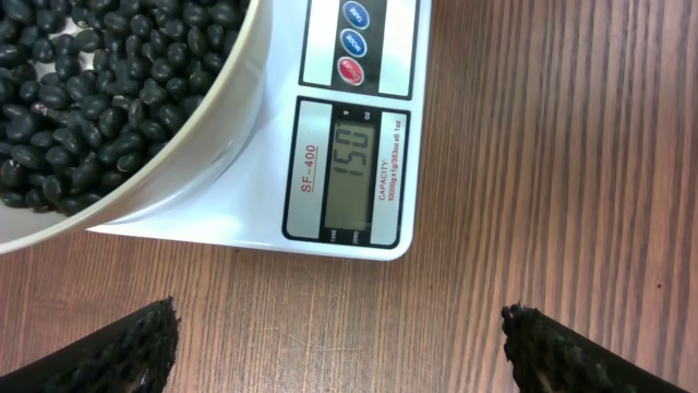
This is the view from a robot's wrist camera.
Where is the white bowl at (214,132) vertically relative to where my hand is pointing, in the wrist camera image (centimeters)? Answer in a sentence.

The TCP, moving up or down in the tool frame to center on the white bowl, needs to go 4.4 cm up.

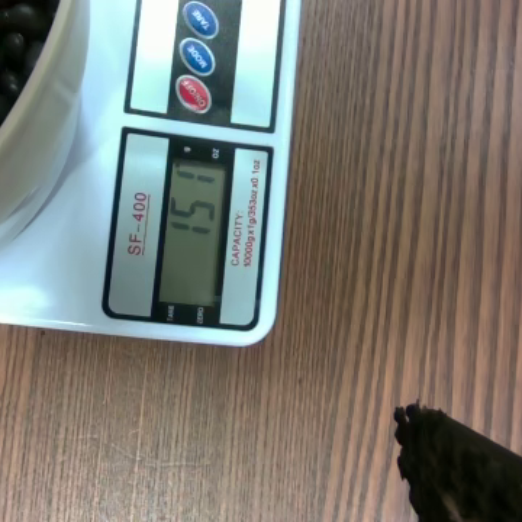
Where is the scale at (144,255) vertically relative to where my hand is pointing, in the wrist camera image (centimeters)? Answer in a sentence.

The TCP, moving up or down in the tool frame to center on the scale, needs to go 0.1 cm up.

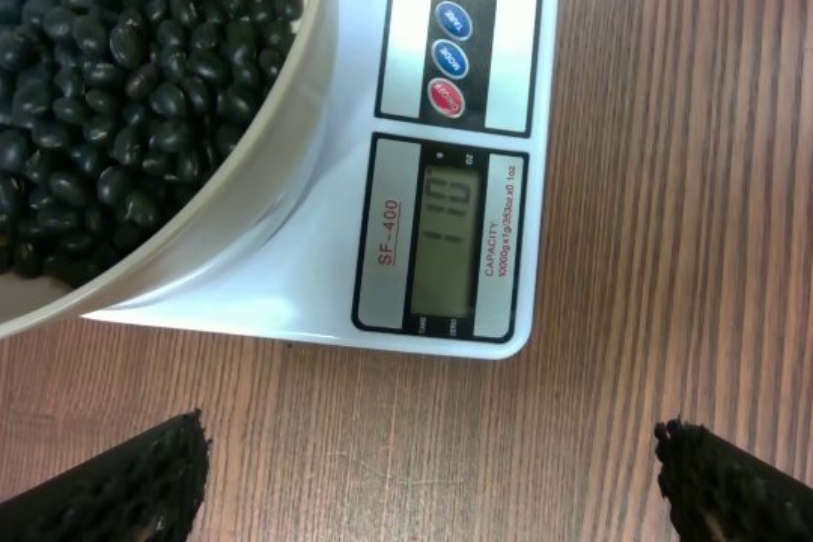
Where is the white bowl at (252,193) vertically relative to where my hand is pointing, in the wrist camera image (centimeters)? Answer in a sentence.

The TCP, moving up or down in the tool frame to center on the white bowl, needs to go 4.2 cm up.

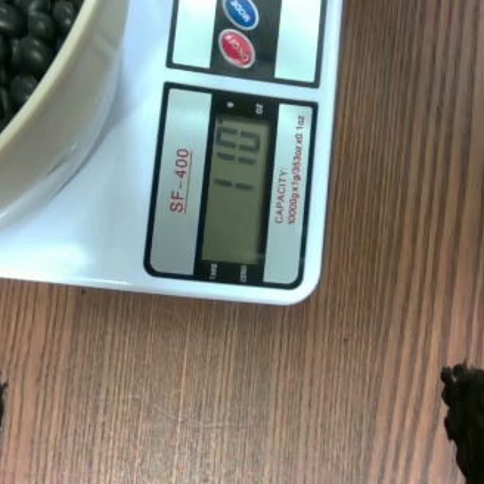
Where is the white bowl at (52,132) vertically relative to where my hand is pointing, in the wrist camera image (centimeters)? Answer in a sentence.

The TCP, moving up or down in the tool frame to center on the white bowl, needs to go 4.4 cm up.

